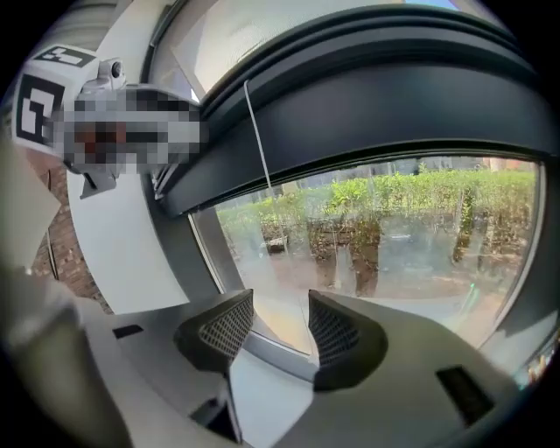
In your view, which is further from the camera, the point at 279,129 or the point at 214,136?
the point at 214,136

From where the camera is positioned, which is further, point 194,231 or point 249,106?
point 194,231

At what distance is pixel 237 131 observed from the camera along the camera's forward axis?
0.12 metres

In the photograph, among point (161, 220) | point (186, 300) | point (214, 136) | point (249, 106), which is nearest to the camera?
point (249, 106)

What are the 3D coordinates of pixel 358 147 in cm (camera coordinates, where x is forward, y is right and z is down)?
(7.8, 5.7, -5.6)

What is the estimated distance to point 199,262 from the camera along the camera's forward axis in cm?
42.8

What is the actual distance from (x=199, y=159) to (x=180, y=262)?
378 millimetres

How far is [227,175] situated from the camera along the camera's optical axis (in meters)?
0.15

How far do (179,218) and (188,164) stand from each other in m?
0.27

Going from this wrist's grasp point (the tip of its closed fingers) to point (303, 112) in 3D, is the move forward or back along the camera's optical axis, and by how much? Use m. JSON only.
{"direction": "back", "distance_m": 0.022}

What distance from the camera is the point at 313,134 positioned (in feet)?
0.29

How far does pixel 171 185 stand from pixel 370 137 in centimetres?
35.2

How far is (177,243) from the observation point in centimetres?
37.3

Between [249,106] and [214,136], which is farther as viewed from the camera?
[214,136]

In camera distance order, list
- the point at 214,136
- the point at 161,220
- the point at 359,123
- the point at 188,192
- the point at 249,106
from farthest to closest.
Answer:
the point at 161,220 → the point at 188,192 → the point at 214,136 → the point at 249,106 → the point at 359,123

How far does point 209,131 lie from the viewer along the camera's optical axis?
5.03 inches

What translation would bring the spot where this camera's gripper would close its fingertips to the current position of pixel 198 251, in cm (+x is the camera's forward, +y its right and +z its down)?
(31.7, -27.9, 3.9)

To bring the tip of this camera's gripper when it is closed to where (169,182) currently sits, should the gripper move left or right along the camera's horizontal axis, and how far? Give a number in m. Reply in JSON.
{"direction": "left", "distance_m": 0.225}

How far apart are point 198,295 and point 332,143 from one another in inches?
22.32

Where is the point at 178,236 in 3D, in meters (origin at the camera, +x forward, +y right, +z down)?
(0.375, -0.331, 0.036)

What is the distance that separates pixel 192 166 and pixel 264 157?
14.4 centimetres

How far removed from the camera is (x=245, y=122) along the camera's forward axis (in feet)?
0.36

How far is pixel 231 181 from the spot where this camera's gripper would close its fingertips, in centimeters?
12.5

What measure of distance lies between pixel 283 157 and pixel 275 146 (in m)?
0.01

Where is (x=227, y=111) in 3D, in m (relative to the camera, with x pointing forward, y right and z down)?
(0.104, -0.051, -0.115)

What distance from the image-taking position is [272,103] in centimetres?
9.1

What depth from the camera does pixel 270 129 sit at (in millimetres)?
102
